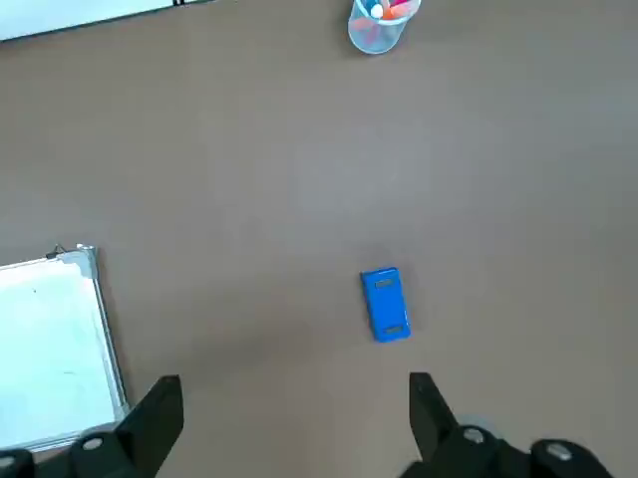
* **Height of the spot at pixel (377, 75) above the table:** 0.000m
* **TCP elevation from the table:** 0.449m
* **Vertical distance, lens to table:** 0.602m
